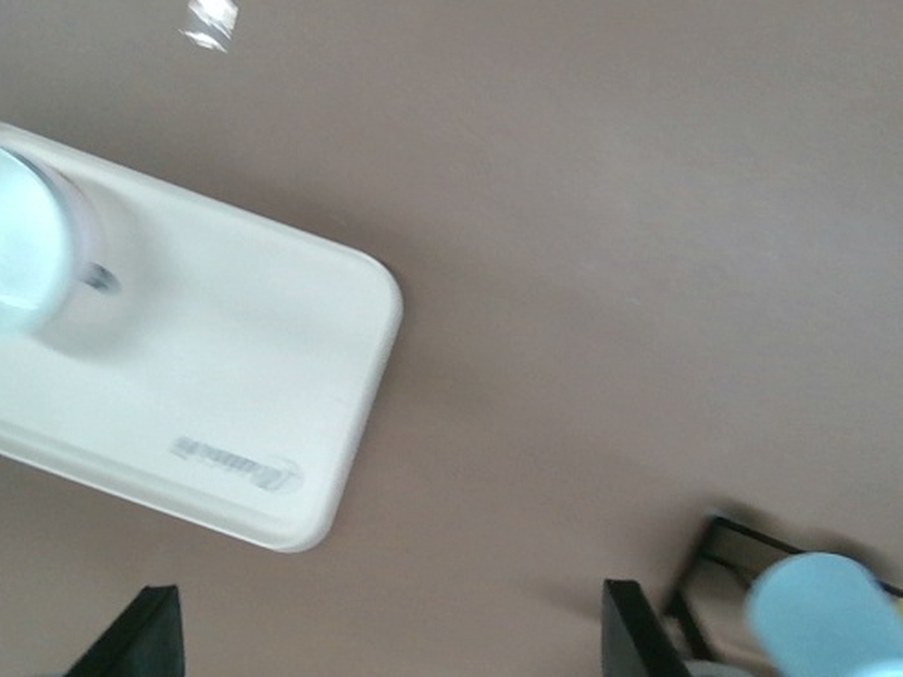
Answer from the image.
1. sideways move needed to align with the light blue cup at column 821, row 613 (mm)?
right: 217
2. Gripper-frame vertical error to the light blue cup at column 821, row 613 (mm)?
down: 112
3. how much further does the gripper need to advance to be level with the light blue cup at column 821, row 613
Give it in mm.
211
